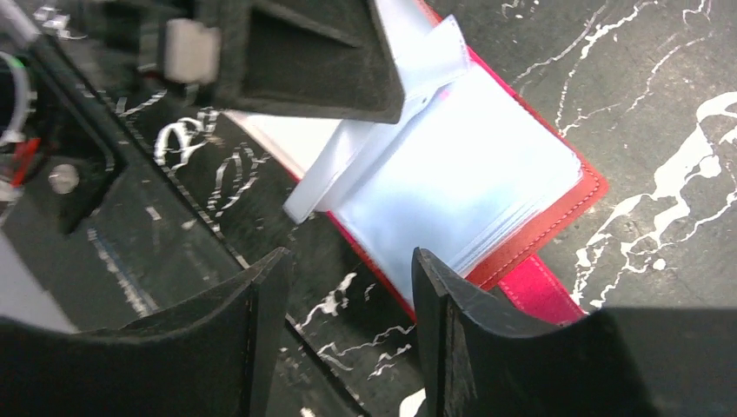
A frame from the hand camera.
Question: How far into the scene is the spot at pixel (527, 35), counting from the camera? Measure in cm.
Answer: Roughly 17 centimeters from the viewpoint.

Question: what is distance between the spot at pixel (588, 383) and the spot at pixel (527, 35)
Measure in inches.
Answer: Somewhere around 7 inches.

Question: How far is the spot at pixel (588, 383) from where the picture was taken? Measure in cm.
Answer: Roughly 4 centimeters.

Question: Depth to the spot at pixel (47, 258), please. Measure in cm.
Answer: It's about 26 centimeters away.

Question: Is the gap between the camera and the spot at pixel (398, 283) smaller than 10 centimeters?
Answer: Nope.

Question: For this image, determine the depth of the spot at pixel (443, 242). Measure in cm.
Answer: 17 centimeters, roughly.

